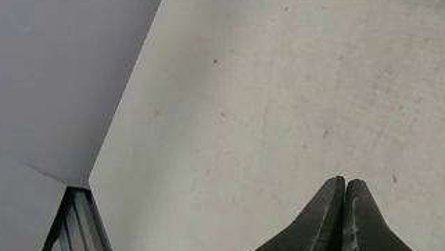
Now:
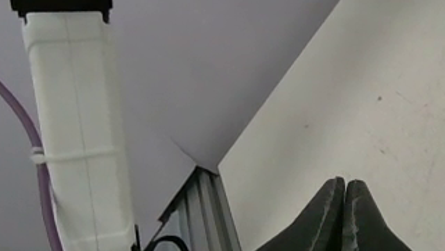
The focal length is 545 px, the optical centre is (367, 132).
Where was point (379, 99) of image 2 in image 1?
[215, 62]
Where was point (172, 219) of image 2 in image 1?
[55, 249]
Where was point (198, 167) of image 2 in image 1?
[69, 187]
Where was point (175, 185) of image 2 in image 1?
[52, 213]
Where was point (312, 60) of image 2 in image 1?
[156, 42]
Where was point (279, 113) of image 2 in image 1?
[134, 107]
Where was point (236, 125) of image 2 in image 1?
[99, 133]
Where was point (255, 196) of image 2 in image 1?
[123, 200]
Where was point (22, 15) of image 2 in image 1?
out of view
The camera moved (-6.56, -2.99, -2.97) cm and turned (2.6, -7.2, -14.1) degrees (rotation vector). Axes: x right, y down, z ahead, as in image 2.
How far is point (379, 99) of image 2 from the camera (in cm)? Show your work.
Same point in image 1: (215, 62)
Lens distortion: small
Corrected for the turn = (215, 62) rotated by (-2.6, 7.2, 14.1) degrees = (304, 63)
Parallax in x = 304 - 379 = -75 px
Pixels from centre = 304 - 367 = -63 px
Depth = (focal length * move right - pixels from centre * move ahead) / parallax = (545 * (-6.56) - (-63) * (-2.97)) / (-75) = (-3575.2 - 187.11) / (-75) = -3762.31 / (-75) = 50.2 cm
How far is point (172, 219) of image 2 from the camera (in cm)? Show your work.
Same point in image 1: (55, 249)
Lens distortion: too large to triangulate
Depth: about 76.5 cm
